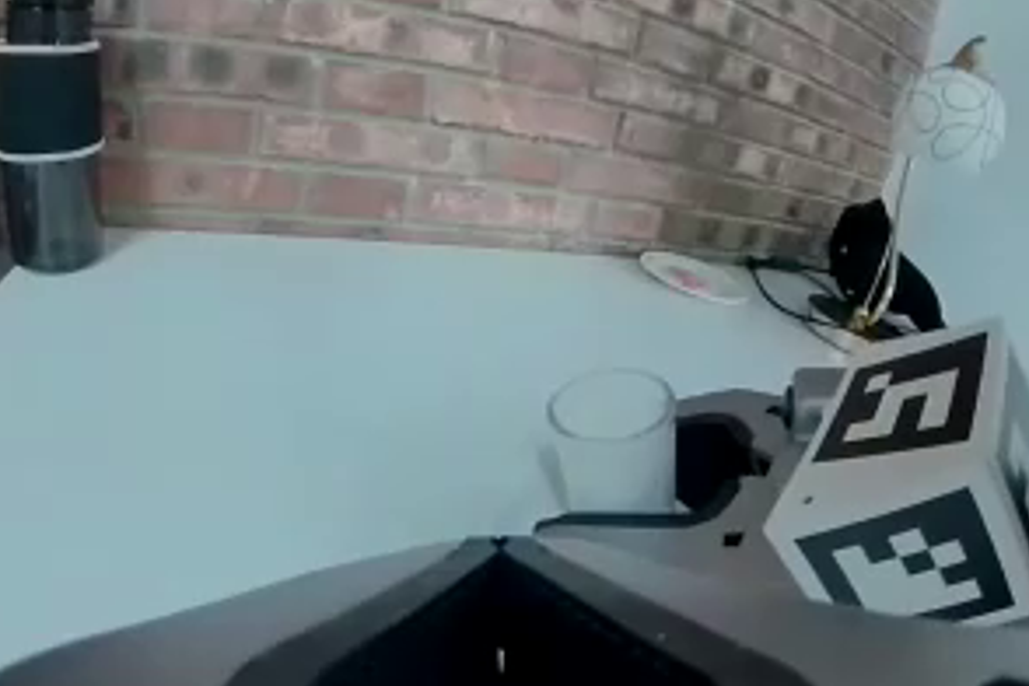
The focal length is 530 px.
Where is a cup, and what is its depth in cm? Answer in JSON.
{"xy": [617, 442], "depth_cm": 21.0}
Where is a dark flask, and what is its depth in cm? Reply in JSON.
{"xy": [43, 124], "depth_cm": 32.0}
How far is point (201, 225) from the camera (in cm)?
51.6
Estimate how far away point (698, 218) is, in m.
0.76
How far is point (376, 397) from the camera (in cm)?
35.2
